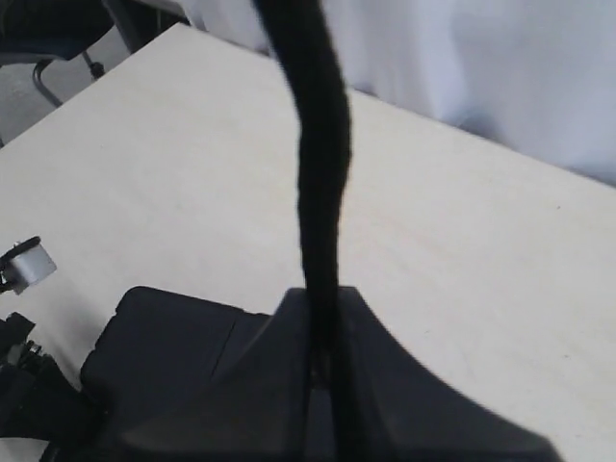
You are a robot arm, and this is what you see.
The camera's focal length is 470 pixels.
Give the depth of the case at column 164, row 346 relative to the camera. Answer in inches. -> 13.5 in.
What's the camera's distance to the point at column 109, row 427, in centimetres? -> 31.7 cm.
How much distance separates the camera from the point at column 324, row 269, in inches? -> 4.3 in.
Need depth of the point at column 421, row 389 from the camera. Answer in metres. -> 0.071 m.
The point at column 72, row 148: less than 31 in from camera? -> Yes.
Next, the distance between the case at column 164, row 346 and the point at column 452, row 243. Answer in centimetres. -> 25.8 cm.
